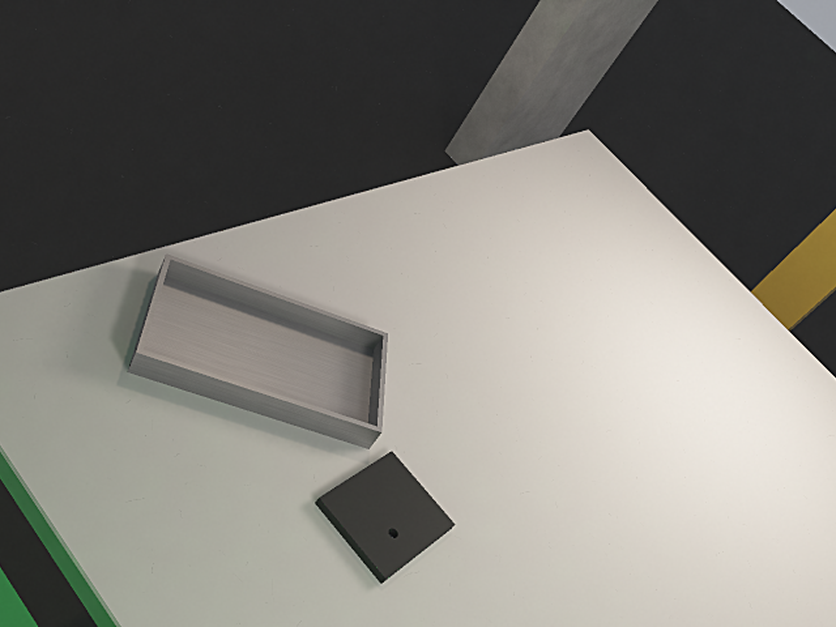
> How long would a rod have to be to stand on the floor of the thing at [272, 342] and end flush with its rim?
about 2.4 cm
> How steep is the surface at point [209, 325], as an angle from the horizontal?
about 0°
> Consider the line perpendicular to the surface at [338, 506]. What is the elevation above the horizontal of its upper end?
about 90°
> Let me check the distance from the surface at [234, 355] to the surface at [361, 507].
about 18.6 cm
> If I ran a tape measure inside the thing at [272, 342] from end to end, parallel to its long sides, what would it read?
about 22.2 cm
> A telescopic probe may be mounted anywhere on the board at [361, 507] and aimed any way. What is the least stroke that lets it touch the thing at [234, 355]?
about 1.5 cm
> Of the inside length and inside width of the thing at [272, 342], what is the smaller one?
about 11.7 cm
